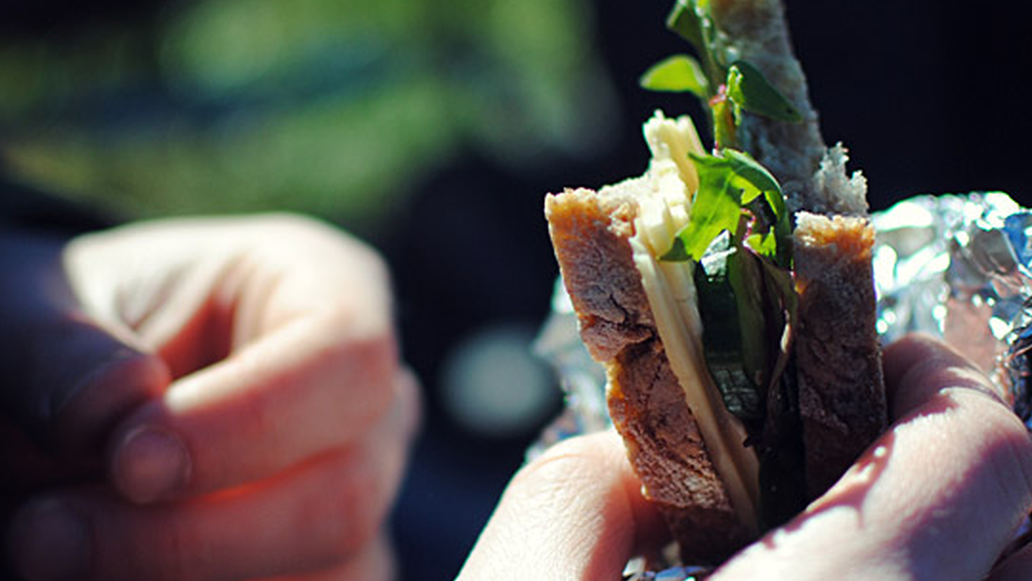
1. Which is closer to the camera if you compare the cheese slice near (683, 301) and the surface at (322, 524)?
cheese slice near (683, 301)
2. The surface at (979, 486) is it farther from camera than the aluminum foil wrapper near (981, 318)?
No
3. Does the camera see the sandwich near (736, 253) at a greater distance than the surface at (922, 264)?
No
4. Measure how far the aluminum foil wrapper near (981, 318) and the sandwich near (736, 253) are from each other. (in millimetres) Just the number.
52
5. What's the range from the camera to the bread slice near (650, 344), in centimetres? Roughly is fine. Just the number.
22
